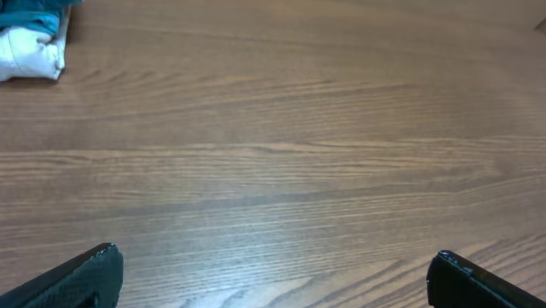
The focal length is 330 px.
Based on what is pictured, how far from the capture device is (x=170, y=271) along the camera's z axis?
28.9cm

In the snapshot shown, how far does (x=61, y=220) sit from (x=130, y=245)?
0.212 feet

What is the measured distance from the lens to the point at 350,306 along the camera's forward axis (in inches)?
12.28

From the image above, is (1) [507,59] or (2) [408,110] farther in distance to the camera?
(1) [507,59]

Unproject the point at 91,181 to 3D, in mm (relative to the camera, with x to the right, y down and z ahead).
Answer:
(-177, 27, 317)

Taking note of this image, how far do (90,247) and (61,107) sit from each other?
167 mm

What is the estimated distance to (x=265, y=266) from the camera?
313mm

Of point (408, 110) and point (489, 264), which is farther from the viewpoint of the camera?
point (408, 110)

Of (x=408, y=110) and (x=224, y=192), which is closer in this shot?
(x=224, y=192)

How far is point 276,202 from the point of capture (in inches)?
14.07

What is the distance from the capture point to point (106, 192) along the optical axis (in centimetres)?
31.4

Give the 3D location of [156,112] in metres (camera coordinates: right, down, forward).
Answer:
(-0.138, -0.049, 0.385)

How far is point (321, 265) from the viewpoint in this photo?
329 millimetres

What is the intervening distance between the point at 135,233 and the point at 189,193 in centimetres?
6.3

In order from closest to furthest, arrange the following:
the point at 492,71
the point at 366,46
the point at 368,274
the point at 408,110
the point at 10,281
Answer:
the point at 10,281, the point at 368,274, the point at 408,110, the point at 366,46, the point at 492,71

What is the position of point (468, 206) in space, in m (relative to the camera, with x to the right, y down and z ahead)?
(0.262, 0.070, 0.429)

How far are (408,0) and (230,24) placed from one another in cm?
44.6

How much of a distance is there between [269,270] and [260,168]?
11.5cm

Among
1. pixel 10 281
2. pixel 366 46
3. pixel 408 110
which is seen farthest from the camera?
pixel 366 46

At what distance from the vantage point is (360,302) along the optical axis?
317 millimetres

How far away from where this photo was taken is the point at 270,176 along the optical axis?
37.4cm

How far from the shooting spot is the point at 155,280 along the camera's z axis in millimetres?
282

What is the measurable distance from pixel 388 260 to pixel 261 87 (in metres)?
0.275
